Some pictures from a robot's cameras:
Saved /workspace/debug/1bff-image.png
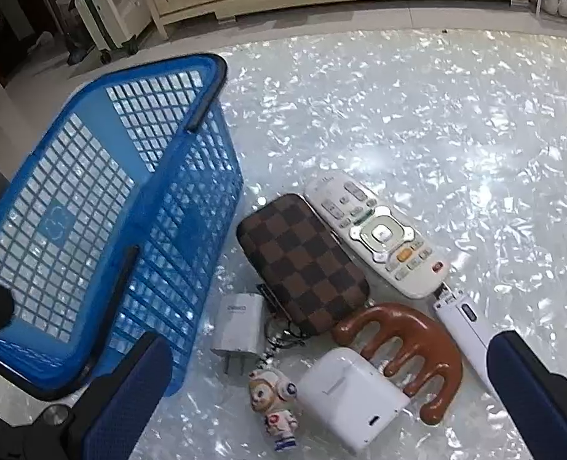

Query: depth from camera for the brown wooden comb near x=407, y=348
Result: 0.232 m.
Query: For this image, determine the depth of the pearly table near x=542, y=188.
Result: 0.280 m.
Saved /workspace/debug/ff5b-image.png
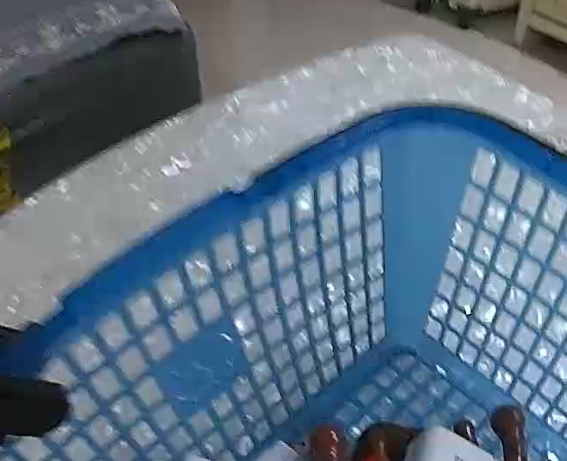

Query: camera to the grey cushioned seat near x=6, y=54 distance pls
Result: 0.693 m.
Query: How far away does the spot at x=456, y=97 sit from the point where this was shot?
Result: 0.467 m.
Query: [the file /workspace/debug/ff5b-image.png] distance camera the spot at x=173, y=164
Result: 0.419 m.
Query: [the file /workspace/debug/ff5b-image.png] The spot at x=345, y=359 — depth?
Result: 0.256 m.
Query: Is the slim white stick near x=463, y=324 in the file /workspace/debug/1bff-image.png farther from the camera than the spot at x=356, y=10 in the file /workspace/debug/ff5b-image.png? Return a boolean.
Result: False
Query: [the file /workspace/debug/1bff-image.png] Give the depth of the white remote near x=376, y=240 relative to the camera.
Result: 0.270 m.
